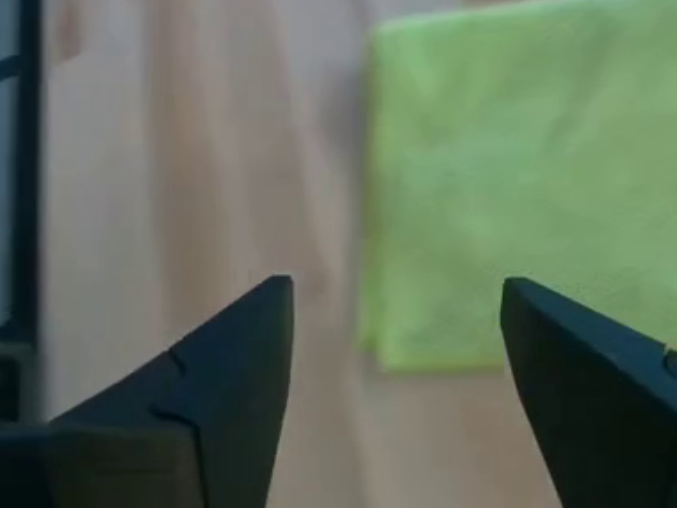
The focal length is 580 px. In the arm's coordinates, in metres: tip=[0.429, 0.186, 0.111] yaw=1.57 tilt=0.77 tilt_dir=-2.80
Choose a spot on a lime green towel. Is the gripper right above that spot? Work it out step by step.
Lime green towel: pixel (652, 141)
Where the gripper would land: (483, 358)
Offset right in the picture ≈ 0.071 m
Offset up in the picture ≈ 0.081 m
Picture right, in the arm's axes = (cos(yaw), sin(yaw)) = (cos(1.57), sin(1.57)) = (0.001, 1.000)
Picture up, in the arm's axes = (-sin(yaw), cos(yaw)) = (-1.000, 0.001)
Move = offset right × picture right + offset up × picture up = 0.071 × (0.001, 1.000) + 0.081 × (-1.000, 0.001) = (-0.081, 0.071) m
Target = tip + move = (0.429, 0.186) + (-0.081, 0.071) = (0.348, 0.257) m
Length of the move = √((-0.081)² + 0.071²) = 0.108 m
Lined up (within 0.02 m)? 0.108 ≥ 0.02, so no
